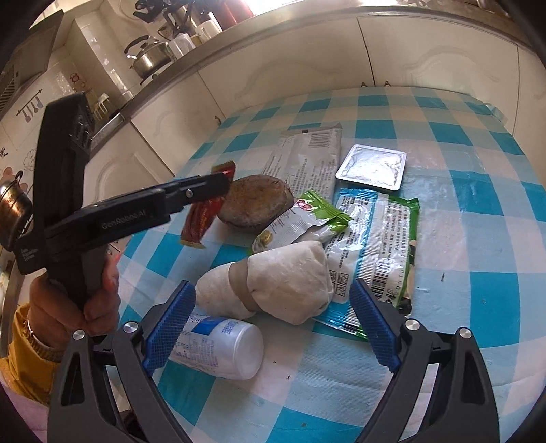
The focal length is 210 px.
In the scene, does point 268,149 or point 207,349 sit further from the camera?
point 268,149

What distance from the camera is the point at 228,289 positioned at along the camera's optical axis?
0.126 m

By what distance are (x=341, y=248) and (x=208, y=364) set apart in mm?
111

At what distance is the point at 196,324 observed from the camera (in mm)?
113

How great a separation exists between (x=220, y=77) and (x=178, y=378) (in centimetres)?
57.2

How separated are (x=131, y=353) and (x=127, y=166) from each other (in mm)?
819

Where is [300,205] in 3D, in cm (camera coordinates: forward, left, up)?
(16.7, -2.1, 1.6)

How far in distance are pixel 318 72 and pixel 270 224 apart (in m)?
0.380

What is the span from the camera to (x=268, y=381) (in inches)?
4.36

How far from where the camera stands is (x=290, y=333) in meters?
0.128

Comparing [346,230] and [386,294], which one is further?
[346,230]

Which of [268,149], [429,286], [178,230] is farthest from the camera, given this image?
[268,149]

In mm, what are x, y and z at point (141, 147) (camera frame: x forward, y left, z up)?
(674, 528, 311)

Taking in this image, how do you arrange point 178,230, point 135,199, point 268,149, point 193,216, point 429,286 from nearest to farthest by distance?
point 135,199
point 429,286
point 193,216
point 178,230
point 268,149

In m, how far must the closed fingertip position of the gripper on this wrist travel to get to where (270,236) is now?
0.044

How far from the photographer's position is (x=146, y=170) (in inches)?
28.04

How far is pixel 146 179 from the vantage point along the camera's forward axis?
0.719 meters

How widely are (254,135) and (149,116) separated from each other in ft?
1.685

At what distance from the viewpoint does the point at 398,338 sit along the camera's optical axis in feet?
0.203

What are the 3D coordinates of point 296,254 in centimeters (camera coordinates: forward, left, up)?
(11.6, -1.2, -1.6)

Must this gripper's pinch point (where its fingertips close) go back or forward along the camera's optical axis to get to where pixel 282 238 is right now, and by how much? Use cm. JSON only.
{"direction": "forward", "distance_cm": 2.4}

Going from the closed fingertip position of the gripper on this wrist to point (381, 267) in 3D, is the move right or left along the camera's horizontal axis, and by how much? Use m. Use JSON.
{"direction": "right", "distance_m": 0.065}

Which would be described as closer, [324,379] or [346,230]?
[324,379]

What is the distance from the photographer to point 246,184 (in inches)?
8.16

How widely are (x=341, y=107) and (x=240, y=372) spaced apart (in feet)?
1.226

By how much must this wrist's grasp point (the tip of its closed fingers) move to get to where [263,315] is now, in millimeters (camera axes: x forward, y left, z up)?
(14, 9, -29)

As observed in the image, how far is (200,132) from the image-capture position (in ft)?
1.929
